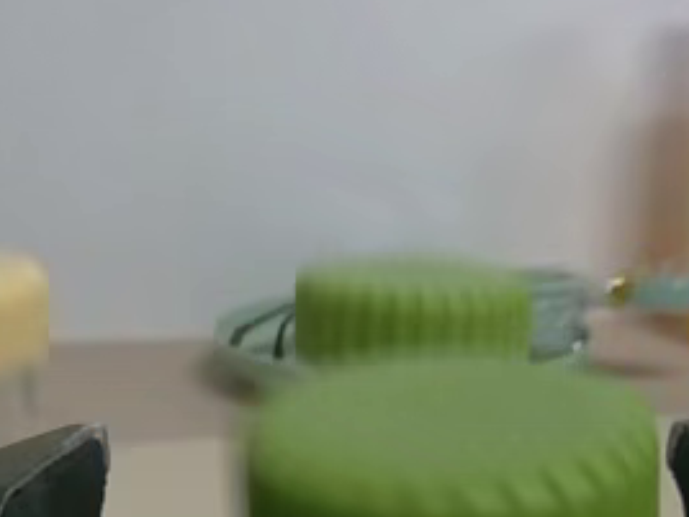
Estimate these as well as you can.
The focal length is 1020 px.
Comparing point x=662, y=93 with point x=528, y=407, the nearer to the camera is point x=528, y=407.
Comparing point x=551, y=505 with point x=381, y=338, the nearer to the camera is point x=551, y=505.
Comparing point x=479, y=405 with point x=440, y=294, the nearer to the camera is point x=479, y=405.
